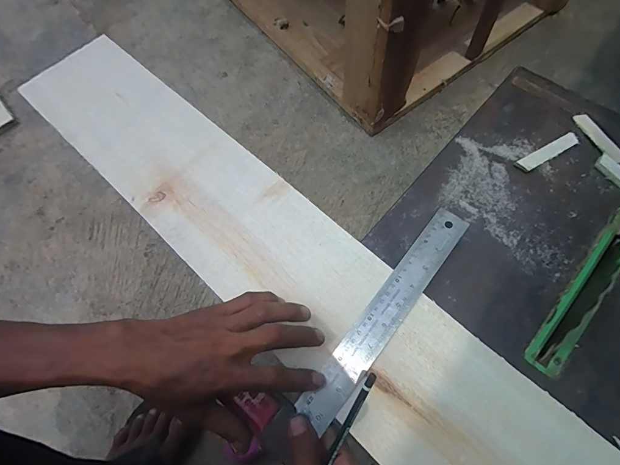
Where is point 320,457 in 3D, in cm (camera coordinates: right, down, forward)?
(0.9, 19.8, 30.6)

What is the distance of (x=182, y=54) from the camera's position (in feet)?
2.817

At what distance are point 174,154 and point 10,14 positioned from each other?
0.951 metres

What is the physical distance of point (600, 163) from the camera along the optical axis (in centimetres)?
40.9

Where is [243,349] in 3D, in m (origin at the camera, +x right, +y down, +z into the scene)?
(-0.056, 0.100, 0.299)

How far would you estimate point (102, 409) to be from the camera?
0.569 m

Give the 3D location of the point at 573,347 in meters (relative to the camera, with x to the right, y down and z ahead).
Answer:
(0.265, 0.116, 0.342)

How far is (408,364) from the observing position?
1.104 ft

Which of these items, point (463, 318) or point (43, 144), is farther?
point (43, 144)

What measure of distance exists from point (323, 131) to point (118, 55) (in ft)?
1.303

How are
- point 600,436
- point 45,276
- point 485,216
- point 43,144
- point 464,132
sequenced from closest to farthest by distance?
point 600,436
point 485,216
point 464,132
point 45,276
point 43,144

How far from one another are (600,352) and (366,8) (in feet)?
1.750

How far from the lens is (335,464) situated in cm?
30.1

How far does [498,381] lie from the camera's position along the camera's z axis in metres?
0.322

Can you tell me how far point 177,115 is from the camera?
1.557ft

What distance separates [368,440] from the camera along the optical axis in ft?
1.039

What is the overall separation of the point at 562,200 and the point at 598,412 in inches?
8.84

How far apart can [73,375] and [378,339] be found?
0.272 metres

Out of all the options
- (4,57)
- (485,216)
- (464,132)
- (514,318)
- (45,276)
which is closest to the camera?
(514,318)

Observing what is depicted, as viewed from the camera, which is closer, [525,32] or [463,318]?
[463,318]

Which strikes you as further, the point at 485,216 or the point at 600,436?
the point at 485,216

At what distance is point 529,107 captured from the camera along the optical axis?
1.493ft

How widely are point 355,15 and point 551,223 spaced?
1.381 ft
